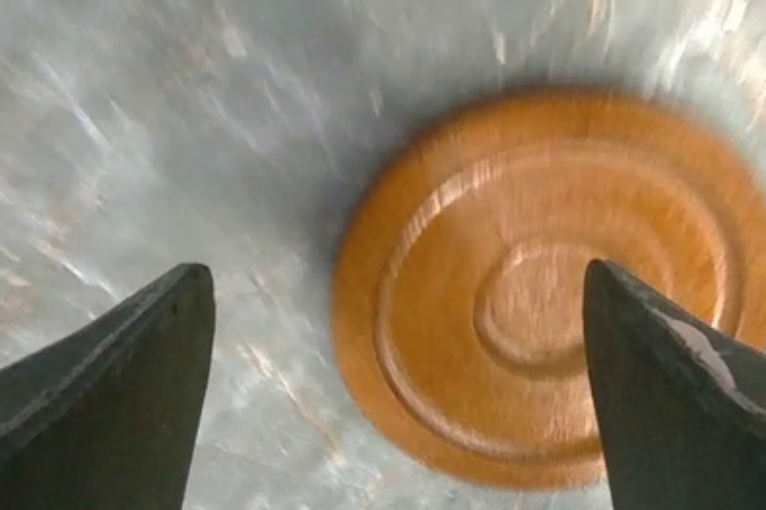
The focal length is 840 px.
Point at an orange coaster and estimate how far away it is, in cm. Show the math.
Pixel: (559, 181)
Opposite edges: (370, 420), (720, 140)
Size in the image = sqrt((720 - 370)^2 + (420 - 140)^2) = 448 px
Physical size: about 10.7 cm
Distance = focal length * physical size / size in the image = 840 * 10.7 / 448 = 20.1 cm
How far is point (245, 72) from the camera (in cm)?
18.6
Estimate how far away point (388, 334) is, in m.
0.20
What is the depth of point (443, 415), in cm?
21.2
